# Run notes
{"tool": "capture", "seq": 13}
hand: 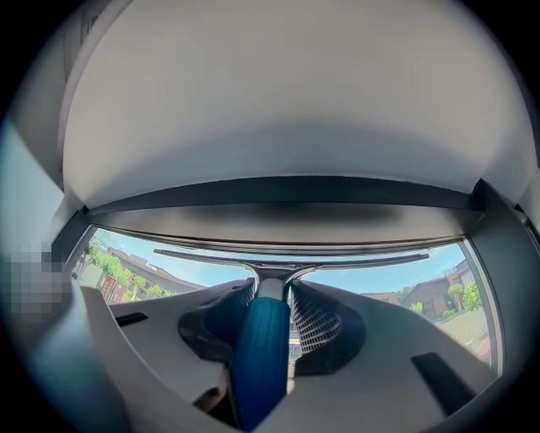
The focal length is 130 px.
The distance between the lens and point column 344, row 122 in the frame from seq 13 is 88mm.
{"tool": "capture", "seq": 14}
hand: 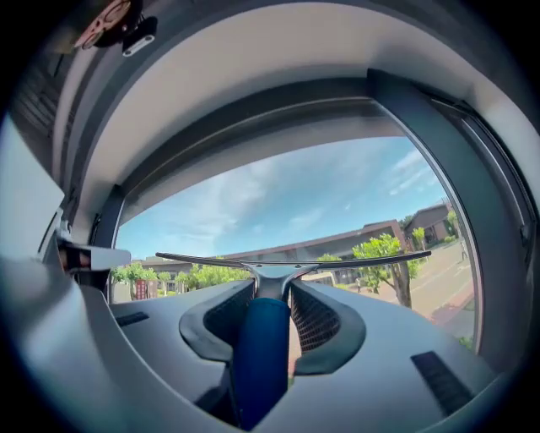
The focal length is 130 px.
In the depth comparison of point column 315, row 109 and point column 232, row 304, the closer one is point column 232, row 304.
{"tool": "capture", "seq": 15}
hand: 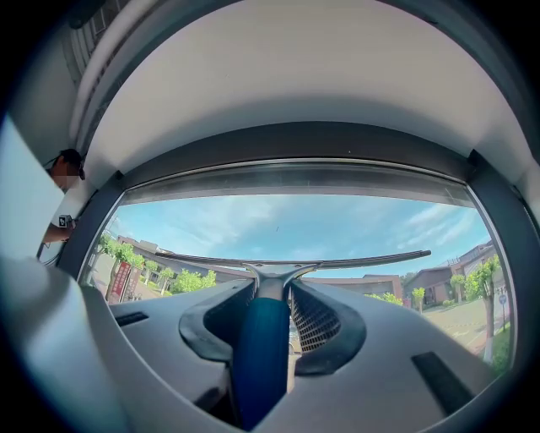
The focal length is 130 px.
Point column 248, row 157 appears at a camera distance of 289mm.
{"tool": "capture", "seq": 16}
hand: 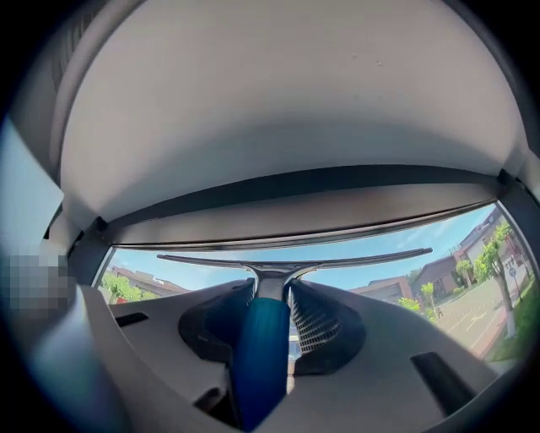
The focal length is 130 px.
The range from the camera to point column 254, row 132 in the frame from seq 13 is 105mm.
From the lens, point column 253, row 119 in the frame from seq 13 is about 96mm away.
